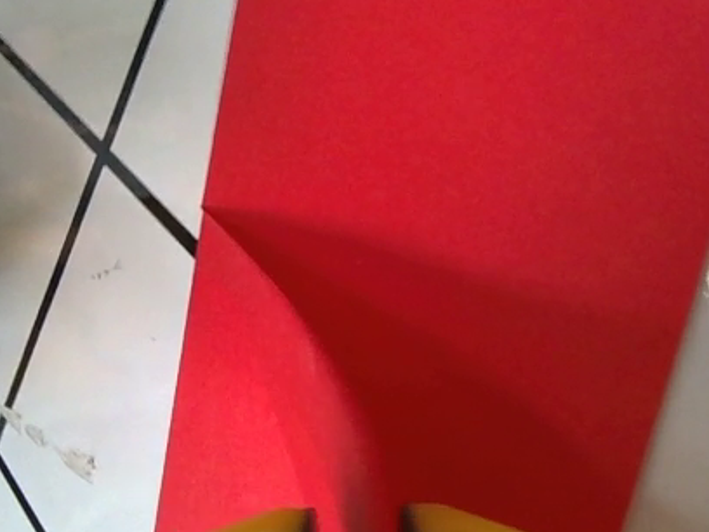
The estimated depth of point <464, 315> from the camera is 0.11 meters.
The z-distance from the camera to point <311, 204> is 0.13 meters.
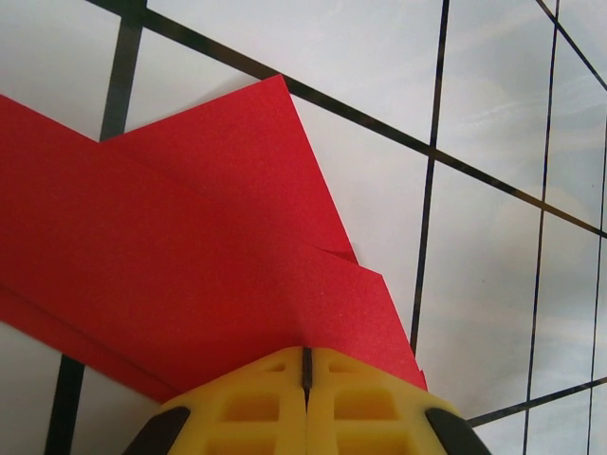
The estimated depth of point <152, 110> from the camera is 0.07 meters.
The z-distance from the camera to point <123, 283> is 0.07 meters.
